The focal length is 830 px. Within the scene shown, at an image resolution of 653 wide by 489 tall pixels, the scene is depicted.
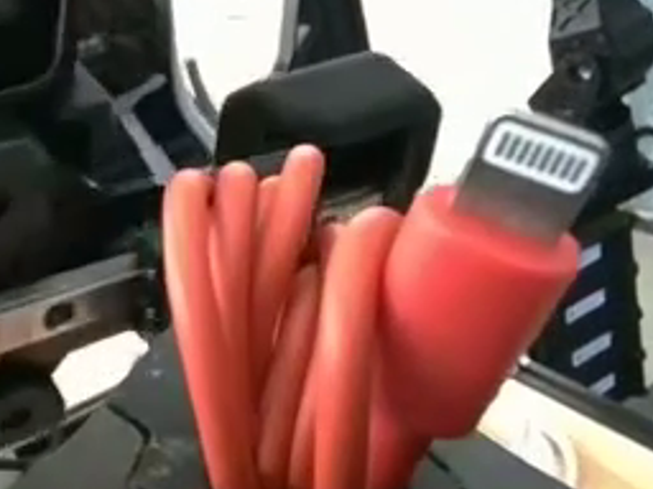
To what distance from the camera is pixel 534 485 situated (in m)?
0.07

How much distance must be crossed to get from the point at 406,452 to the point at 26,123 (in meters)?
0.09

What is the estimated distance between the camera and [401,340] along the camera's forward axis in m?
0.07

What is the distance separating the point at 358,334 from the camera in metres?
0.07

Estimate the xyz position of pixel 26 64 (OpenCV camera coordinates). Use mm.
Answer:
(-49, -29, 128)

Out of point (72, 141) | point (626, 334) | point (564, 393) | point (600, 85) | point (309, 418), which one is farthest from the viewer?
point (626, 334)

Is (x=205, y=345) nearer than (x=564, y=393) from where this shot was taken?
Yes

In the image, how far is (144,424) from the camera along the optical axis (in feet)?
0.23

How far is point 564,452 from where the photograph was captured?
519 mm

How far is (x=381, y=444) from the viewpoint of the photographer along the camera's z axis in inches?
2.71

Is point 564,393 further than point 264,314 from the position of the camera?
Yes

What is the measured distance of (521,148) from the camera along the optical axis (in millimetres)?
68

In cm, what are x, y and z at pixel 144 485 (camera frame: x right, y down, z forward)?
(-1.4, 1.8, 6.2)

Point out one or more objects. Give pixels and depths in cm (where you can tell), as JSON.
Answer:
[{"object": "strands", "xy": [284, 347]}, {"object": "plug", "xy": [513, 233], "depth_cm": 6.9}]

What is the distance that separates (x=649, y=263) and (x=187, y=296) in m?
2.61

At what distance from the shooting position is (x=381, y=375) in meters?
0.07

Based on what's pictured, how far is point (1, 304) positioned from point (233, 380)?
0.08 metres
